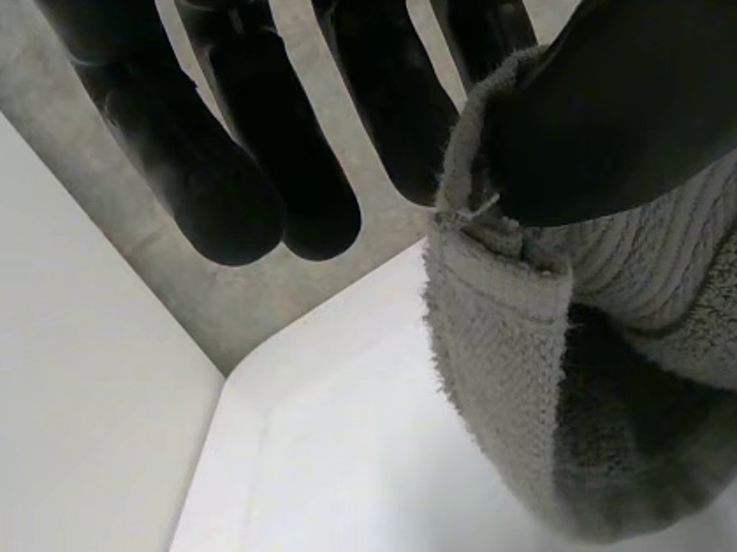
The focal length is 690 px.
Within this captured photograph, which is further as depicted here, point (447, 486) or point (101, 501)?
point (101, 501)

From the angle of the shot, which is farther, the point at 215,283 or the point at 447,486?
the point at 215,283

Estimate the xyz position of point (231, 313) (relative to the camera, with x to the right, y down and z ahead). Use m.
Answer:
(-0.127, 0.035, 0.664)

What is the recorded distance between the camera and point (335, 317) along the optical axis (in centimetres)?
60.7

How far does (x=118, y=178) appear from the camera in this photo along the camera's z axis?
24.31 inches

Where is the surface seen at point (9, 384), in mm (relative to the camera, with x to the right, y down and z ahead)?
(-207, 63, 418)

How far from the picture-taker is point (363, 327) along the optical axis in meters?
0.555

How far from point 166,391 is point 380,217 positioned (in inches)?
9.32

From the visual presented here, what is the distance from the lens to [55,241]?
1.806ft

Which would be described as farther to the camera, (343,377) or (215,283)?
(215,283)

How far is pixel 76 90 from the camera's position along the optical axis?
23.31 inches

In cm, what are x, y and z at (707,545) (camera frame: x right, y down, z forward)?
(10.8, 8.6, 21.1)

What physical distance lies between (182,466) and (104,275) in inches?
6.88

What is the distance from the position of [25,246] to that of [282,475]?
249 millimetres

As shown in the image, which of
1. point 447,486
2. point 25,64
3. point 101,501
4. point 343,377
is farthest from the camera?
point 25,64

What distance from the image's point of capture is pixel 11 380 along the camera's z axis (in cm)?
42.1

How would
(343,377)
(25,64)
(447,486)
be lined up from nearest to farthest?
(447,486), (343,377), (25,64)

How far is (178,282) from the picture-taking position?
65.1cm

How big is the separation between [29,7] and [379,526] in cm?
49.2

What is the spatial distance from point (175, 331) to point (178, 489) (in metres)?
0.172

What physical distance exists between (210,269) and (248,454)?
21.2 centimetres

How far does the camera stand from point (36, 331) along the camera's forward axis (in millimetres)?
467

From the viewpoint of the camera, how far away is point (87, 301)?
1.766 ft
